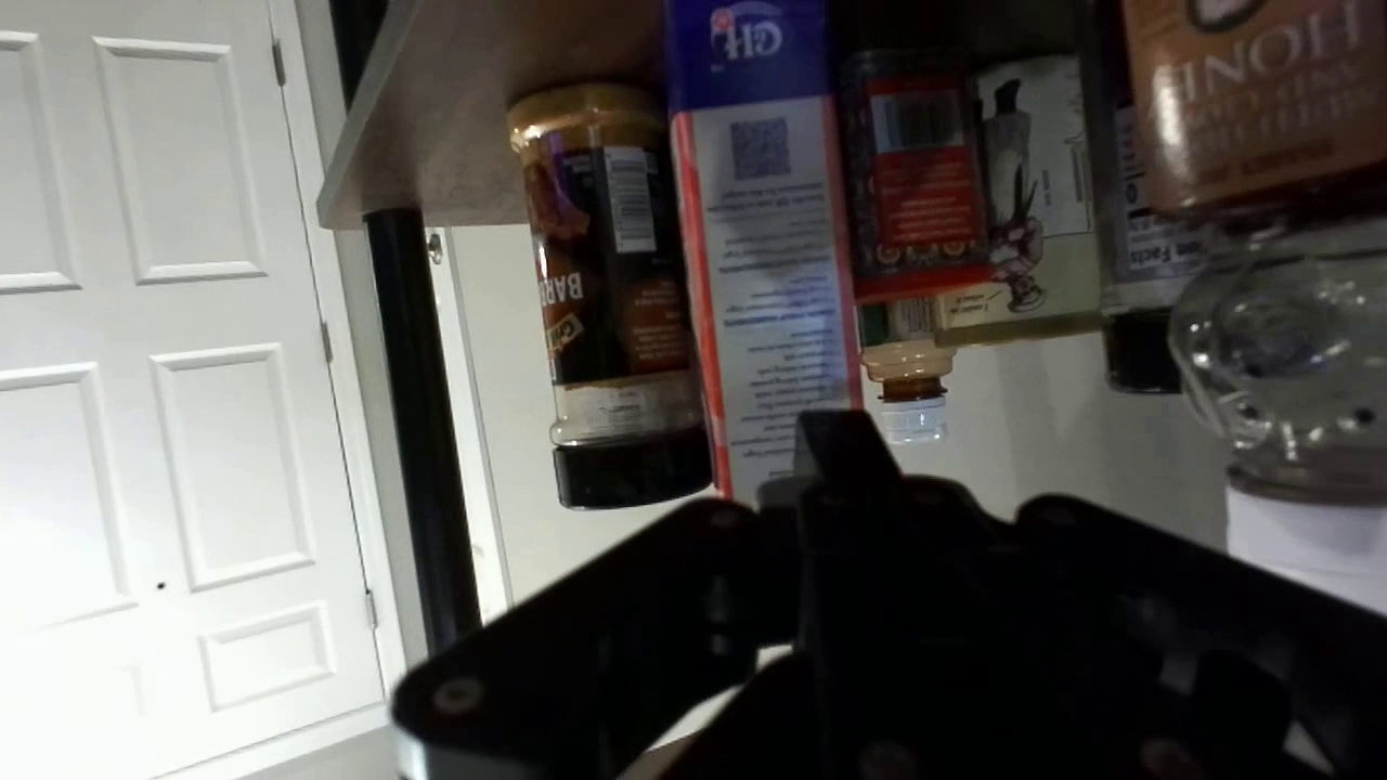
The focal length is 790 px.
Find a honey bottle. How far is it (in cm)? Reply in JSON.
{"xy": [1288, 325], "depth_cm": 12.7}
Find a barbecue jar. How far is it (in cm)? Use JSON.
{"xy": [612, 293], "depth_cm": 25.8}
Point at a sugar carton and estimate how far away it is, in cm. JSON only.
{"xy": [768, 272], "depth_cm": 19.3}
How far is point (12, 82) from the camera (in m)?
1.829
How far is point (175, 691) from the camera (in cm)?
197.3
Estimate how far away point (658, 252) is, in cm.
26.0
